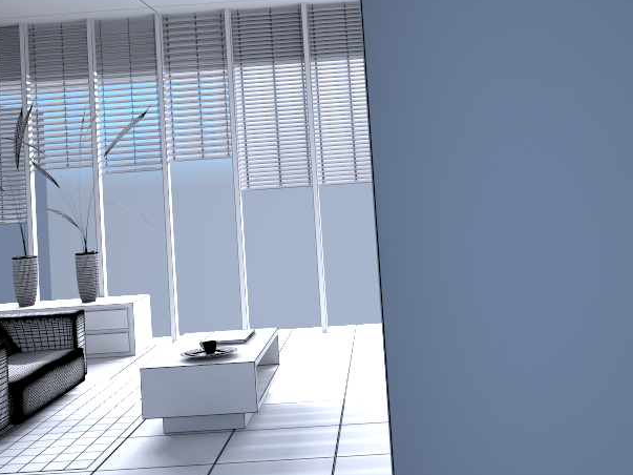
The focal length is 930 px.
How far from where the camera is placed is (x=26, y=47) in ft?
28.5

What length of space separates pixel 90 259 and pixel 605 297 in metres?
6.61

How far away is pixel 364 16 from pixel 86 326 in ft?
20.8

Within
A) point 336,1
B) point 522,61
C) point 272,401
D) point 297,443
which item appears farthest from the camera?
point 336,1

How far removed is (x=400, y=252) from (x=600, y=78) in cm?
67

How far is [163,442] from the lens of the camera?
5.28m

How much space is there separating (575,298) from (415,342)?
1.36ft

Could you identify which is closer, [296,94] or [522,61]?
[522,61]

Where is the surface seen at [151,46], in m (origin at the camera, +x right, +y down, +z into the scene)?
(-1.60, -1.85, 8.90)

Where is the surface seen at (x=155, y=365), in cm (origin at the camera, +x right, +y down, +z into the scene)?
(-91, 71, 543)

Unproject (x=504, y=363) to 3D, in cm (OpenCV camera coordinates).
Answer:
(47, 31, 235)

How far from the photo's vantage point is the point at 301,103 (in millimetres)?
8627

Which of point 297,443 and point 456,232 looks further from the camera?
point 297,443

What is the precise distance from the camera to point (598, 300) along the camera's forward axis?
232 centimetres

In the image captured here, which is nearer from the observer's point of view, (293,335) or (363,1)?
(363,1)

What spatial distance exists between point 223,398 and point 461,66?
3427 mm

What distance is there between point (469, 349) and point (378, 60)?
0.76 metres

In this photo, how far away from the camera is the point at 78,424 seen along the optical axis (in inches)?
230

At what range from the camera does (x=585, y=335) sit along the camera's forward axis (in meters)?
2.33

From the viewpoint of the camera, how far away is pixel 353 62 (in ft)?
28.1

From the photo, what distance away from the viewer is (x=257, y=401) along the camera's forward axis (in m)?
5.35

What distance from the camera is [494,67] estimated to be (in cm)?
230

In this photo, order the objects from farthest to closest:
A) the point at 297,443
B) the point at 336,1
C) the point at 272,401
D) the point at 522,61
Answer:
the point at 336,1 > the point at 272,401 > the point at 297,443 > the point at 522,61
